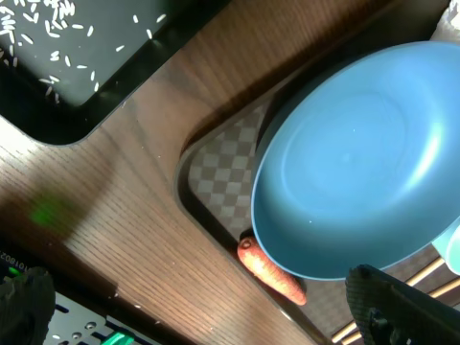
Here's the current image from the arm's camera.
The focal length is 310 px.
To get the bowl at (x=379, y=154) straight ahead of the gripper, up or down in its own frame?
Down
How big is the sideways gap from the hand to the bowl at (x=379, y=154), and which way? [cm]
Right 16.1 cm
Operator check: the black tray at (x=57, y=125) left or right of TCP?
Left
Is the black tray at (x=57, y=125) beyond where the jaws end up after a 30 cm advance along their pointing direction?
No
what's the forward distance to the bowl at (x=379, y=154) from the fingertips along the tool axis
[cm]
18.1 cm
